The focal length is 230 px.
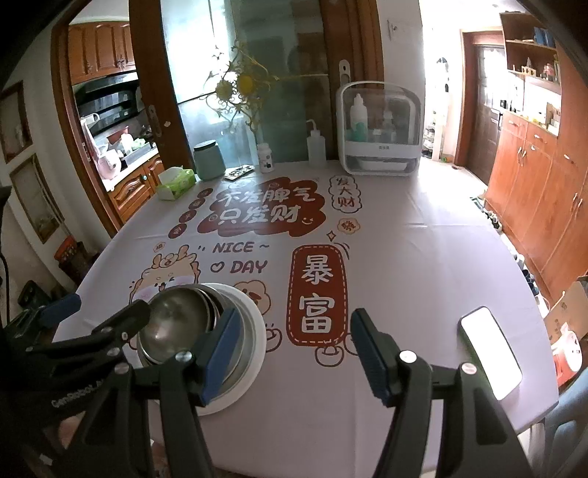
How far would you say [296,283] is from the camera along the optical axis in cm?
38.2

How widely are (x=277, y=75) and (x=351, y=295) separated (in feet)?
2.462

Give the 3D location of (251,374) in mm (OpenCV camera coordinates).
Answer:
(-56, 155, 253)

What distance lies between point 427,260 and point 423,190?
302mm

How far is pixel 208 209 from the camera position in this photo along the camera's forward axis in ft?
1.998

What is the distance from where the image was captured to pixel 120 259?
0.492 meters

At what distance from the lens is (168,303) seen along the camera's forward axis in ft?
0.862

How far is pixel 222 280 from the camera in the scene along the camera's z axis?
403mm

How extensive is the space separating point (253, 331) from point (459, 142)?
11.473 ft

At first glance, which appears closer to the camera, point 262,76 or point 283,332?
point 283,332

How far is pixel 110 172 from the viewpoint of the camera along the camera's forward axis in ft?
3.641

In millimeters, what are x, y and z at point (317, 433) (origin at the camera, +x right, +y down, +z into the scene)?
(27, 216, 204)

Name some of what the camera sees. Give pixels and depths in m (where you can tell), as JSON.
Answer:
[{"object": "bowls", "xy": [176, 316], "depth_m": 0.254}, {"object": "lit phone", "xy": [491, 353]}]

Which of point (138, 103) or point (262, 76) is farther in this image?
point (138, 103)

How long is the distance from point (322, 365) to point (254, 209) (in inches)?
16.76

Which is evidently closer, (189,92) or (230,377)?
(230,377)

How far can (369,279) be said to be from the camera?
36.7 cm

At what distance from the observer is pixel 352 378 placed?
0.252m
